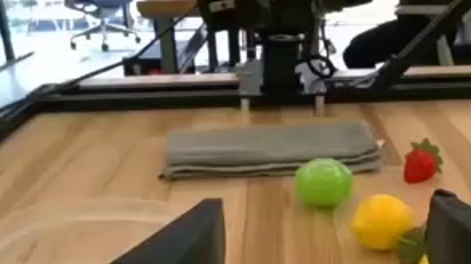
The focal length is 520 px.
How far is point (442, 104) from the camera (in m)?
0.73
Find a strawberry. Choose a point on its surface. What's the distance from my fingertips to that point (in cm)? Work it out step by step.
Where the fingertips would meet: at (322, 219), depth ~ 11.0 cm
Strawberry: at (423, 160), depth ~ 51.4 cm
Forward = object depth - fingertip depth = 51.4 - 11.0 = 40.4 cm
Right of the fingertips ~ 13.8 cm
Down from the fingertips ~ 1.3 cm
Total distance = sqrt(forward**2 + right**2 + down**2) = sqrt(40.4**2 + 13.8**2 + 1.3**2) = 42.7 cm
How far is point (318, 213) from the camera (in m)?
0.47
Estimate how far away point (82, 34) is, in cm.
398.7
